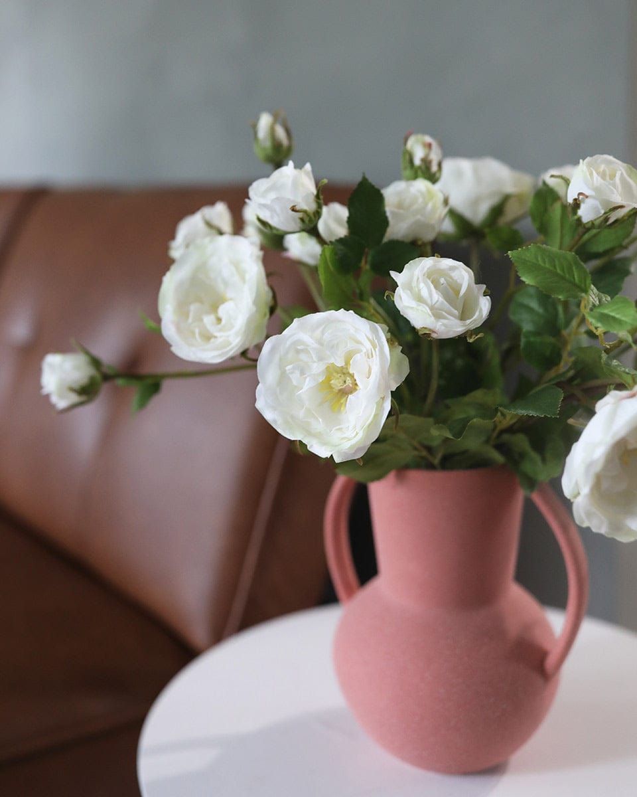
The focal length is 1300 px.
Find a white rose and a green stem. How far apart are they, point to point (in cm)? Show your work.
White rose: pixel (330, 382), depth ≈ 78.7 cm
Green stem: pixel (432, 378), depth ≈ 88.2 cm
Gap across the image ≈ 7.1 cm
Depth gap = 88.2 - 78.7 = 9.5 cm
Distance = √(gap across the image² + depth gap²) = √(7.1² + 9.5²) = 11.9 cm
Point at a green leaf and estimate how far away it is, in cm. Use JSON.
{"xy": [553, 271], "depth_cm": 77.9}
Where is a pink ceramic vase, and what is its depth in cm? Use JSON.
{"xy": [449, 618], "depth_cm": 96.2}
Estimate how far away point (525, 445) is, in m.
0.911
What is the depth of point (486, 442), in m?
0.917
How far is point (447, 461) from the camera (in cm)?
95.2
